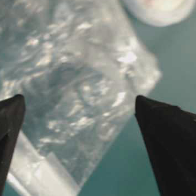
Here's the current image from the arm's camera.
distance the bag at <58, 55> to the spot at <156, 56>: 14.7 centimetres
depth to the bag at <58, 55>: 30.8 centimetres
camera-nearest of the spot at <32, 100> and the spot at <126, 60>: the spot at <32, 100>
viewer distance to the spot at <75, 106>: 32.0 centimetres
range to the spot at <93, 95>: 33.7 centimetres
the spot at <156, 56> distance from viewpoint: 41.2 centimetres
